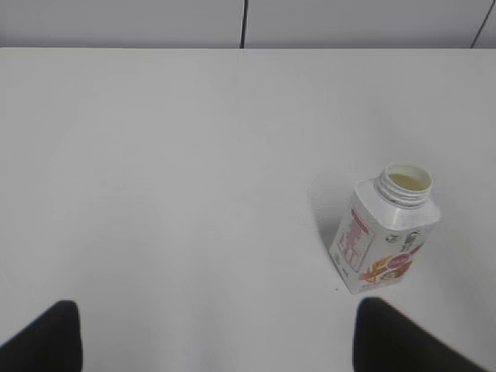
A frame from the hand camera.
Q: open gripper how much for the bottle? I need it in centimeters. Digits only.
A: 6.5
